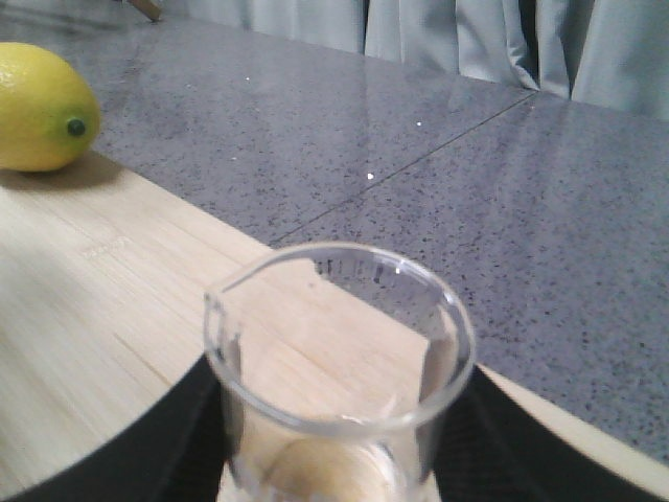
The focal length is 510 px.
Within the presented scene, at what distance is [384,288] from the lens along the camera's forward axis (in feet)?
0.360

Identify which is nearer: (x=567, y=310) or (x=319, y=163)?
(x=567, y=310)

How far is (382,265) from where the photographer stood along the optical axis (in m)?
0.107

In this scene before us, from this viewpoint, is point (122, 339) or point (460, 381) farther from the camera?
point (122, 339)

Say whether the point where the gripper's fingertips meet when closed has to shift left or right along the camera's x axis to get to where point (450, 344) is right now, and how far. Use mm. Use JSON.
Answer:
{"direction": "right", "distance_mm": 21}

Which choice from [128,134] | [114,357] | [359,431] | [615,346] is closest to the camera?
[359,431]

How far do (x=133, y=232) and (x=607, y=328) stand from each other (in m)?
0.205

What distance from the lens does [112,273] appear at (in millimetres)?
206

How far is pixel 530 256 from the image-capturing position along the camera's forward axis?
24.9 centimetres

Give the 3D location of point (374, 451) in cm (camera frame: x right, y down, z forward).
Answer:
(0.6, 3.4, 8.3)

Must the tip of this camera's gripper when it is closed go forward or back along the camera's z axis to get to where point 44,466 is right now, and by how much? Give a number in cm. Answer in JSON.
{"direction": "forward", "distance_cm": 1.8}

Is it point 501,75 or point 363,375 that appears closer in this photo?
point 363,375

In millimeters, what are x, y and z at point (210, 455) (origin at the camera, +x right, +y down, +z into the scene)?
(-23, 38, 92)

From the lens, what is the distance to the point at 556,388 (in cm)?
18.1

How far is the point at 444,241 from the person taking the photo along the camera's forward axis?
0.854ft

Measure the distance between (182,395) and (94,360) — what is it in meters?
0.095

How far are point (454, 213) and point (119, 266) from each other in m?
0.171

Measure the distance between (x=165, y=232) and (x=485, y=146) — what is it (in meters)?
0.230

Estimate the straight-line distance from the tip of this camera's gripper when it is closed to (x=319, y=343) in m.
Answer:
0.010

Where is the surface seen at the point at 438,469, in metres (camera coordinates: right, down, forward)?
(0.020, 0.046, 0.105)

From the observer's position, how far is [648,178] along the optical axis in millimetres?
319

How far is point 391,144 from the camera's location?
0.362 m

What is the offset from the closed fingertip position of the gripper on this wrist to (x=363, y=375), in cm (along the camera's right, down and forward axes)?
(0.5, 0.2, 0.9)

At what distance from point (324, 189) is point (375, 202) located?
33mm

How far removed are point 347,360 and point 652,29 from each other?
1.315ft

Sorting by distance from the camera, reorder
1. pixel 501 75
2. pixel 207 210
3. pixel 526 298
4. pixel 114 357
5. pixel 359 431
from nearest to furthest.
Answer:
pixel 359 431 < pixel 114 357 < pixel 526 298 < pixel 207 210 < pixel 501 75

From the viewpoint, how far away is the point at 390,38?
0.534 m
